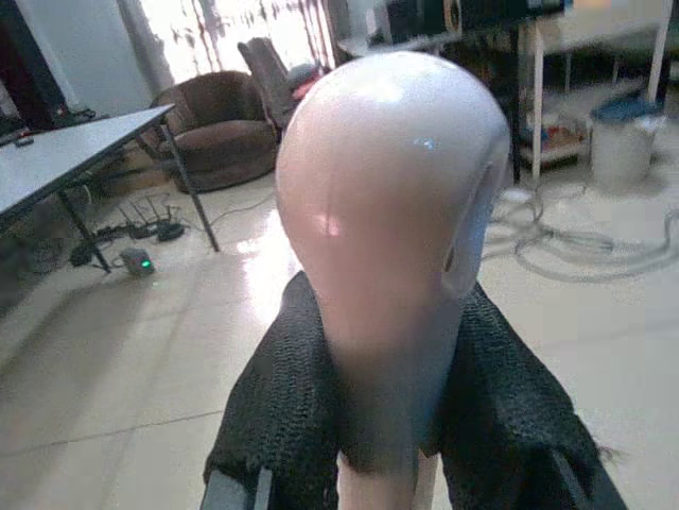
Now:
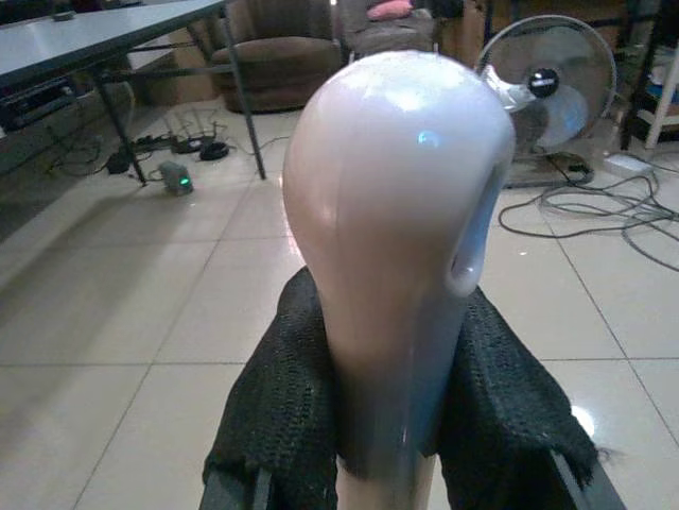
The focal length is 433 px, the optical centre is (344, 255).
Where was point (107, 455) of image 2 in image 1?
out of view
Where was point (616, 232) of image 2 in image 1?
[511, 252]
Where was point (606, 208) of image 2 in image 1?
[503, 234]
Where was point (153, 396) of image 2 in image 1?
[136, 454]
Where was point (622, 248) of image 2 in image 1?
[516, 264]
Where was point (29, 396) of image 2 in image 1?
[21, 477]
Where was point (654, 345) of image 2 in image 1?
[539, 338]
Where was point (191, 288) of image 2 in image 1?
[161, 357]
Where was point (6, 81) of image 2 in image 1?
out of view
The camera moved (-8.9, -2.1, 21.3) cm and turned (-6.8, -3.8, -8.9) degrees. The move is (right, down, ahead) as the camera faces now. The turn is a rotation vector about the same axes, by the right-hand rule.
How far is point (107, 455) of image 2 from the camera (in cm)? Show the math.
In image 1: out of view, so can't triangulate
Depth ≈ 80.3 cm
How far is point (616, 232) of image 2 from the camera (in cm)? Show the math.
In image 1: (511, 252)
Lens distortion: small
Without the rotation = (511, 252) rotated by (6.8, 3.8, 8.9) degrees = (548, 229)
Parallax in x = 548 - 616 = -68 px
Pixels from centre = 548 - 344 = 204 px
Depth = (focal length · move right - pixels from centre · move ahead) / parallax = (433 · (-8.9) - 204 · 21.3) / (-68) = (-3853.7 - 4345.2) / (-68) = -8198.9 / (-68) = 120.6 cm
